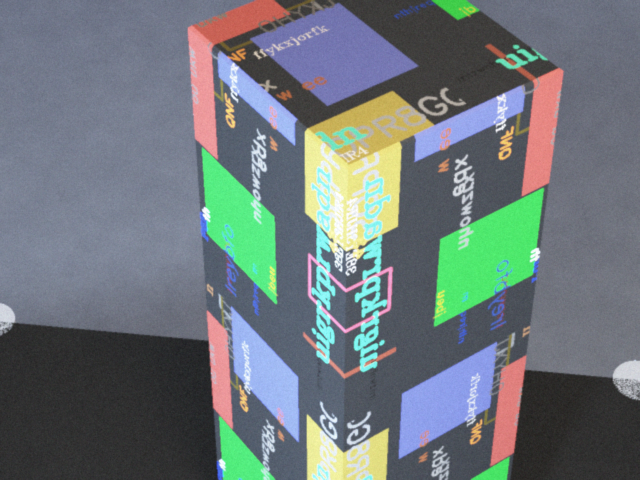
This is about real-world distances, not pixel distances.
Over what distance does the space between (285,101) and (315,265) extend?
44 millimetres

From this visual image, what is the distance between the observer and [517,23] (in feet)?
8.632

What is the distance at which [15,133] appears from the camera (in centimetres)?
241.6

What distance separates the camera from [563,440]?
56.8 centimetres

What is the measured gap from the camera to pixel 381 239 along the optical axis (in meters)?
0.386

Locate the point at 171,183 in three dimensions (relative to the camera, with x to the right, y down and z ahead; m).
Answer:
(-0.219, -0.083, 2.329)

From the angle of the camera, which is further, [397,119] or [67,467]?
[67,467]

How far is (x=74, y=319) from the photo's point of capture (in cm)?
212.3

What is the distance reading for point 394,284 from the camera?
1.311 ft

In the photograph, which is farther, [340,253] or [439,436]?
[439,436]

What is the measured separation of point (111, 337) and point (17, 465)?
0.224 feet

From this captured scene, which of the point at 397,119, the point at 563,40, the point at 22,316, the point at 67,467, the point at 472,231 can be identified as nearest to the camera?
the point at 397,119

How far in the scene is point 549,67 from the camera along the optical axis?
1.281ft

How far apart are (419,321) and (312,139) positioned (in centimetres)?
7.0

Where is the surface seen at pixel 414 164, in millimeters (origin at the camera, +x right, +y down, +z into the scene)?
(23, -18, 376)

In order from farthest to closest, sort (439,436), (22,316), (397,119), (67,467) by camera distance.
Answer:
(22,316) > (67,467) > (439,436) > (397,119)

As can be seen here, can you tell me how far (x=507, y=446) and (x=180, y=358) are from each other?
0.159m

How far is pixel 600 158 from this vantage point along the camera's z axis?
2.373 meters

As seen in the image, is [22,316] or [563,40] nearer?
[22,316]

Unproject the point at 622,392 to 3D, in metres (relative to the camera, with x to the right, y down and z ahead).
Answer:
(0.112, 0.057, 0.585)

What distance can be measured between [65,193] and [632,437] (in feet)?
5.955

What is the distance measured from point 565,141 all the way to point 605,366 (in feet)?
1.524

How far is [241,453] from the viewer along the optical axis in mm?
499
